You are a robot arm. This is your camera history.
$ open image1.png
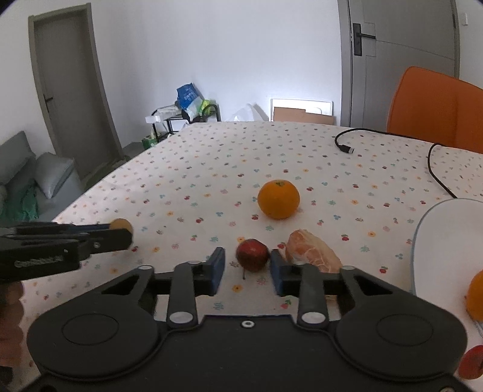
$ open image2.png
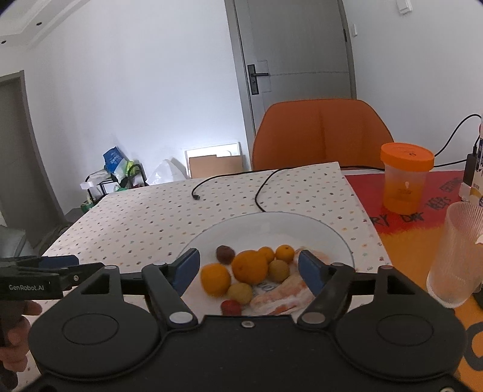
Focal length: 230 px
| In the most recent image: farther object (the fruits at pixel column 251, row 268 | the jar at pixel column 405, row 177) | The jar. |
